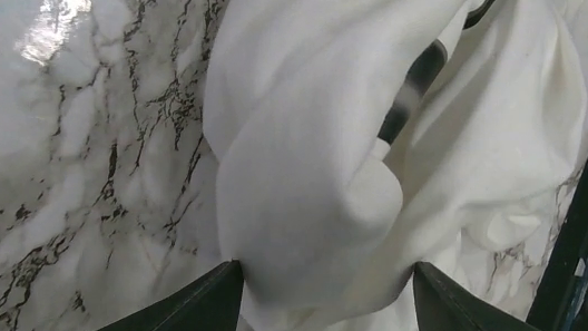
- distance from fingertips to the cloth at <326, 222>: 3.8cm
